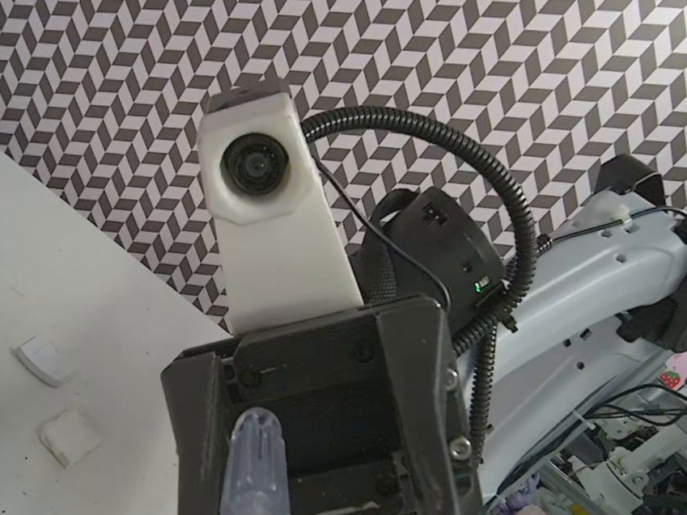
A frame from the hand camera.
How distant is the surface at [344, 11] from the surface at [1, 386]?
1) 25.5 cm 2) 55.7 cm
2
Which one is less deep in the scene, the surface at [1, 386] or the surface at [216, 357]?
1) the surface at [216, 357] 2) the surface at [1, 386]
1
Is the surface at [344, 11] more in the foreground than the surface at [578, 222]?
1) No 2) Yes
1
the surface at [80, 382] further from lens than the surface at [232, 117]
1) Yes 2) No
1
